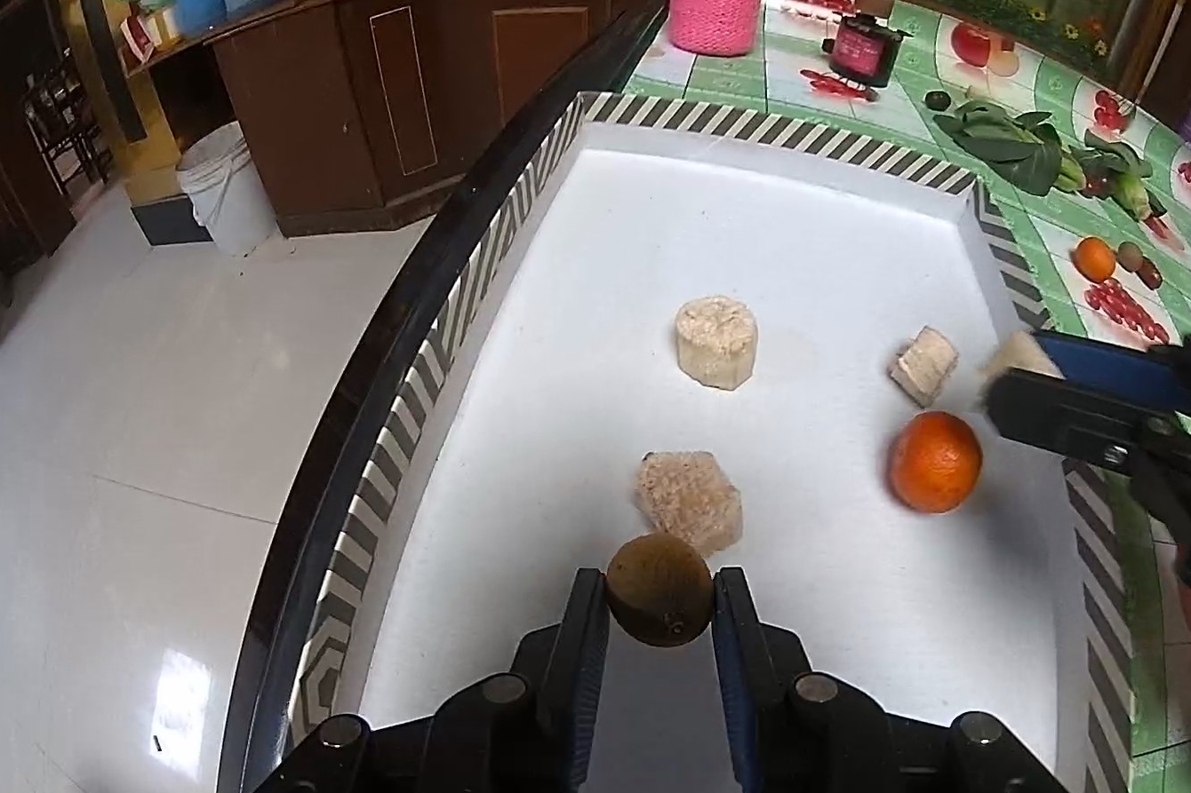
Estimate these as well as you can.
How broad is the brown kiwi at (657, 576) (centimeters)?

2 centimeters

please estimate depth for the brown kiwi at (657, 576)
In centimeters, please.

11 centimeters

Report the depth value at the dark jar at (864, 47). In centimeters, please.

35 centimeters

